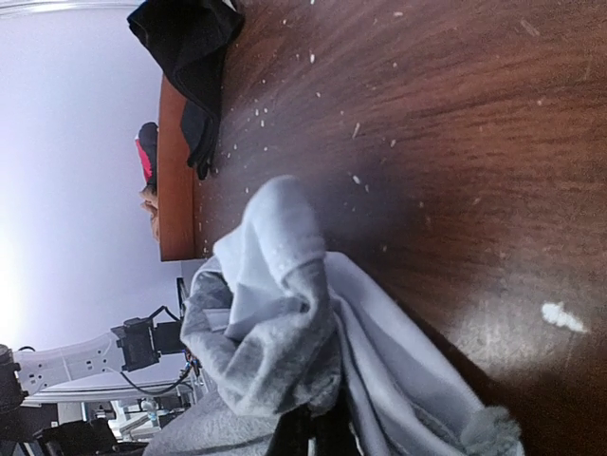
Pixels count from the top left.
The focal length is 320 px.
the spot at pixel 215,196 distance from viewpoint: 11 inches.
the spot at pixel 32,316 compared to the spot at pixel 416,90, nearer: The spot at pixel 416,90.
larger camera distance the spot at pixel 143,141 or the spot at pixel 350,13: The spot at pixel 143,141.
